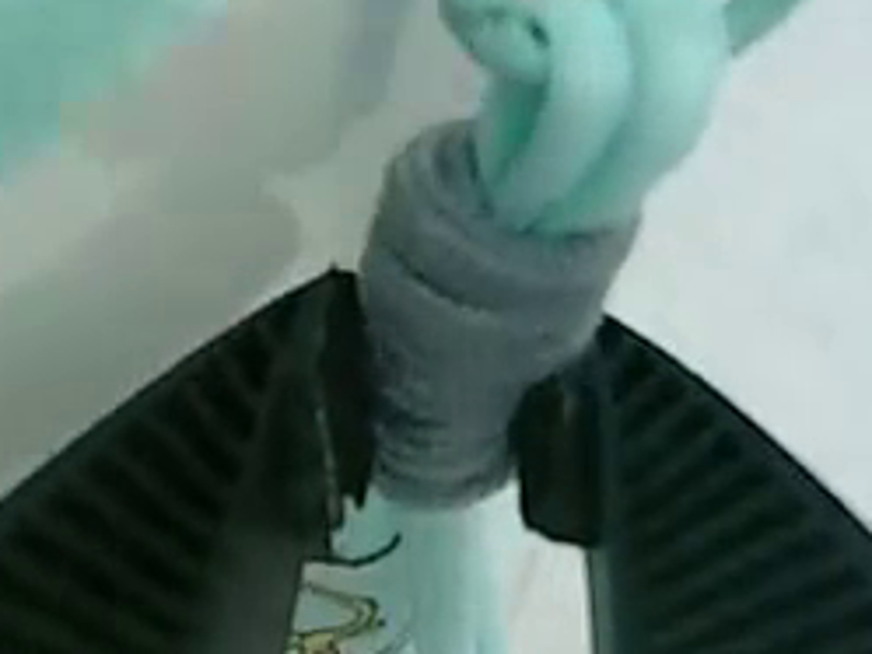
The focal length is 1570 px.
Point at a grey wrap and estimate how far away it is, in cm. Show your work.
Location: (478, 309)
Edge pixels: (361, 271), (542, 377)
Size in the image = sqrt((542 - 361)**2 + (377 - 271)**2) = 210 px
Physical size ~ 1.8 cm
Distance = focal length * physical size / size in the image = 1570 * 1.8 / 210 = 13.5 cm
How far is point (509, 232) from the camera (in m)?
0.124
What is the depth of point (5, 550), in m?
0.104
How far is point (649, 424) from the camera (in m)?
0.123
